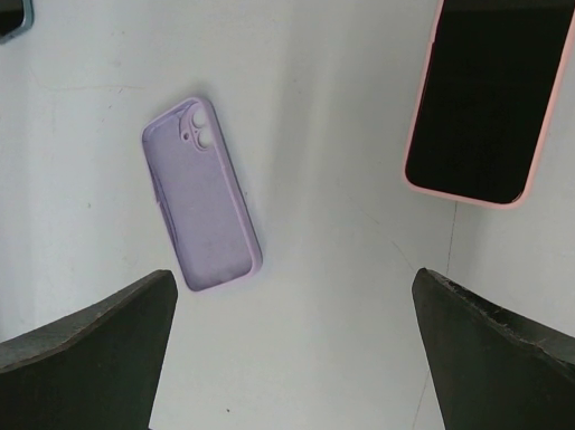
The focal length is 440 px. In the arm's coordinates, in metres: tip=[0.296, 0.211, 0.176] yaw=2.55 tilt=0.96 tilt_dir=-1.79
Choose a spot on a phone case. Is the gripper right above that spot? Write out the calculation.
Phone case: pixel (198, 196)
Going straight down, the gripper lands at: (407, 251)
Gap right in the picture ≈ -0.173 m
Gap up in the picture ≈ 0.042 m
Picture right, in the arm's axes = (cos(yaw), sin(yaw)) = (cos(2.55), sin(2.55)) = (-0.830, 0.558)
Picture up, in the arm's axes = (-sin(yaw), cos(yaw)) = (-0.558, -0.830)
Move = gap right × picture right + gap up × picture up = -0.173 × (-0.830, 0.558) + 0.042 × (-0.558, -0.830) = (0.120, -0.131) m
New position = tip + move = (0.296, 0.211) + (0.120, -0.131) = (0.416, 0.080) m
Distance to move = √(0.120² + (-0.131)²) = 0.178 m
Lined up (within 0.02 m)? 0.178 ≥ 0.02, so no
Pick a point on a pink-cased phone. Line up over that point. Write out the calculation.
Pink-cased phone: pixel (552, 98)
Going straight down, the gripper lands at: (407, 251)
Gap right in the picture ≈ 0.083 m
Gap up in the picture ≈ 0.086 m
Picture right, in the arm's axes = (cos(yaw), sin(yaw)) = (cos(2.55), sin(2.55)) = (-0.830, 0.558)
Picture up, in the arm's axes = (-sin(yaw), cos(yaw)) = (-0.558, -0.830)
Move = gap right × picture right + gap up × picture up = 0.083 × (-0.830, 0.558) + 0.086 × (-0.558, -0.830) = (-0.117, -0.025) m
New position = tip + move = (0.296, 0.211) + (-0.117, -0.025) = (0.179, 0.186) m
Distance to move = √((-0.117)² + (-0.025)²) = 0.120 m
Lined up to begin with (within 0.02 m)? 0.120 ≥ 0.02, so no
